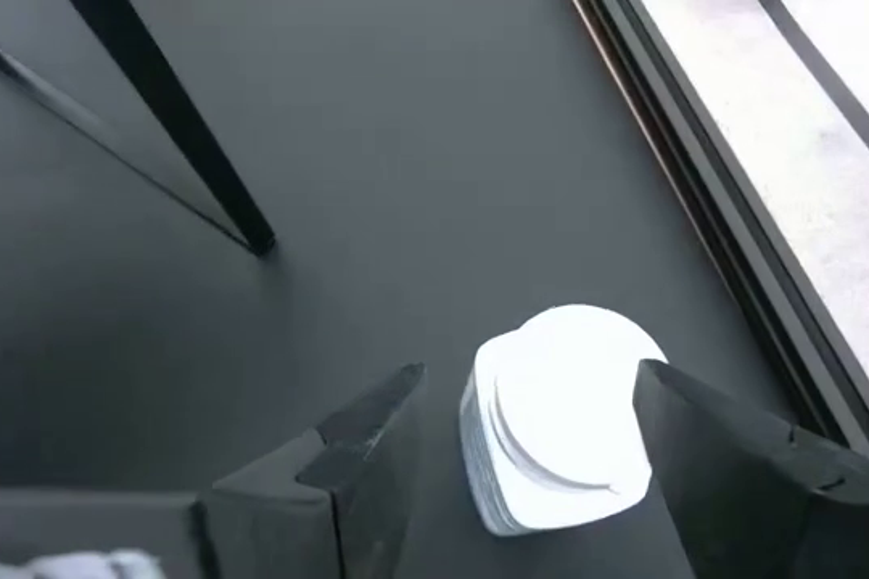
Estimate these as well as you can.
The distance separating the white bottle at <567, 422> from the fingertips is 11 mm.
